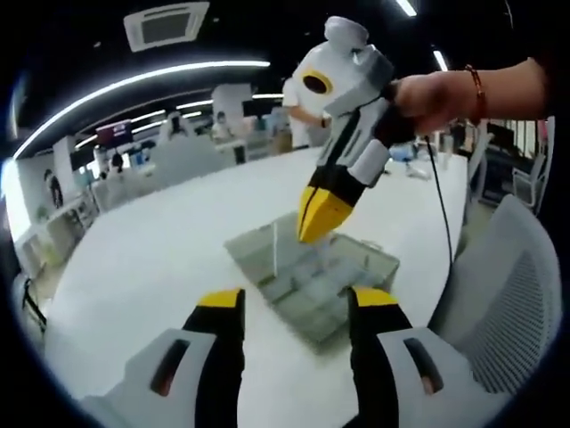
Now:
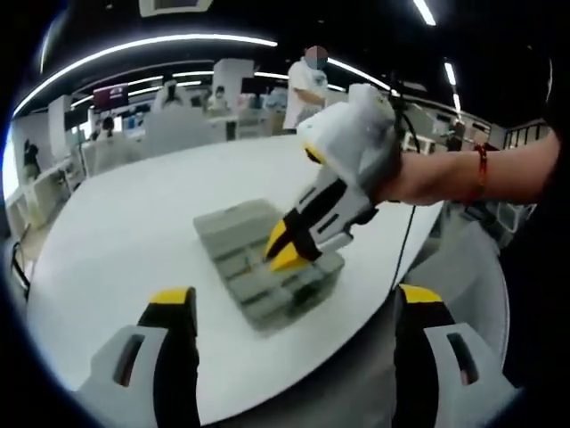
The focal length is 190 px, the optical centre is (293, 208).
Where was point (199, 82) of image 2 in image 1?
[200, 113]
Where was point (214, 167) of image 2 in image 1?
[232, 190]
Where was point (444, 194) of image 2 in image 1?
moved
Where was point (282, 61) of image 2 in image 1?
[278, 80]
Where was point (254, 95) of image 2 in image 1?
[256, 117]
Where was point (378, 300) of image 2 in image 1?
[434, 294]
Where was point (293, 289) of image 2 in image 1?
hidden
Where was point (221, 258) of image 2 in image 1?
[264, 281]
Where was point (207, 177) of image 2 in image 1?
[228, 201]
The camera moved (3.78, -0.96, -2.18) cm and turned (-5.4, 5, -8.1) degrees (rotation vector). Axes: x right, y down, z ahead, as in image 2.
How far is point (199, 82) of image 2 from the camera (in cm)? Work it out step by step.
Same point in image 1: (200, 113)
Lens distortion: too large to triangulate
Estimated depth ~ 336.2 cm
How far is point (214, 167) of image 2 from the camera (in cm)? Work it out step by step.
Same point in image 1: (232, 190)
Lens distortion: too large to triangulate
Estimated depth ~ 71.8 cm
